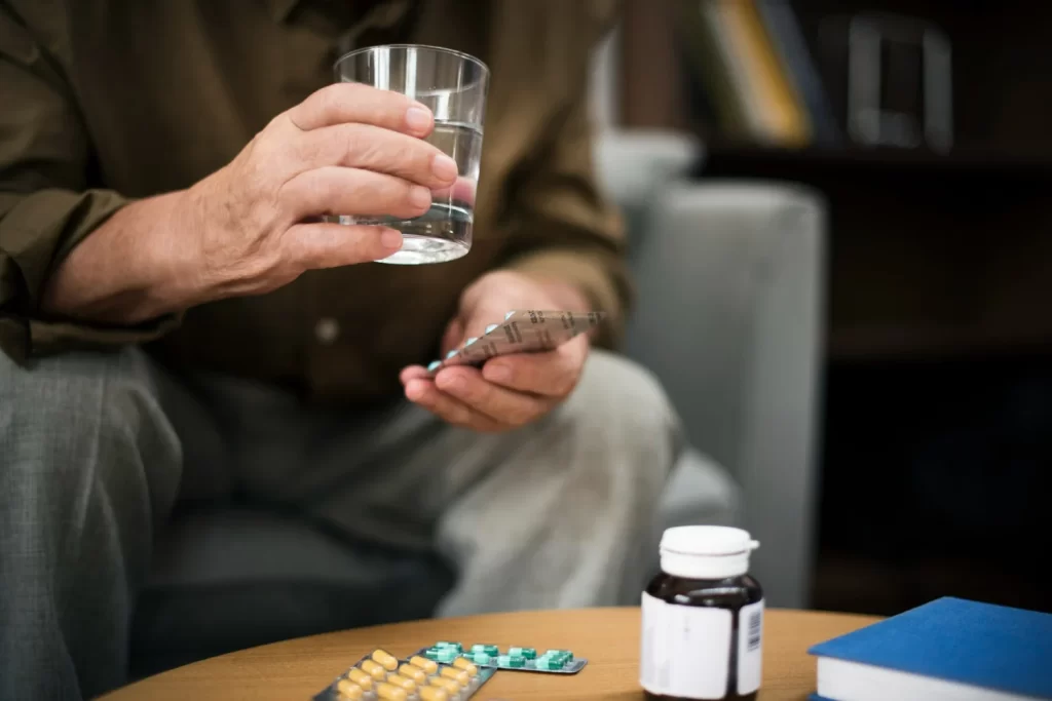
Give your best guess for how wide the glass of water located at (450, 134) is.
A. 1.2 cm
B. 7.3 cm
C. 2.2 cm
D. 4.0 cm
B

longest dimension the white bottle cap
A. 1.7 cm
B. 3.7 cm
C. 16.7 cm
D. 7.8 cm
B

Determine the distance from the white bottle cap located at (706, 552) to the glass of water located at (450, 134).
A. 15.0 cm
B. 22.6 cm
B

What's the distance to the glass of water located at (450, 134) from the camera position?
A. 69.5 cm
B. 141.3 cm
A

